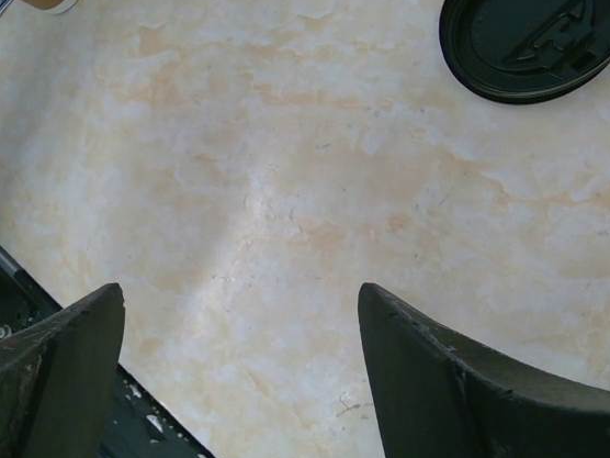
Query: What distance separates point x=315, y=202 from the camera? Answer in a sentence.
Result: Point x=315, y=202 sits about 32.8 centimetres away.
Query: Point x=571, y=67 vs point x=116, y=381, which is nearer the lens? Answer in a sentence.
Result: Point x=571, y=67 is nearer the lens.
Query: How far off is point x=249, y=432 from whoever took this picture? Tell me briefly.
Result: 32.9 centimetres.
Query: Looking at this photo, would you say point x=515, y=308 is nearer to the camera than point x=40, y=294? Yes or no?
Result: Yes.
